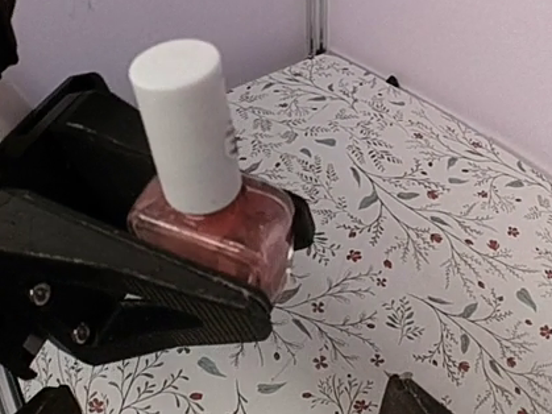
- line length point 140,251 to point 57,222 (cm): 2.4
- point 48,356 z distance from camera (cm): 40.4
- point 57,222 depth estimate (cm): 9.8
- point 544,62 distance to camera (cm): 53.2
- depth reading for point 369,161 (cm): 61.4
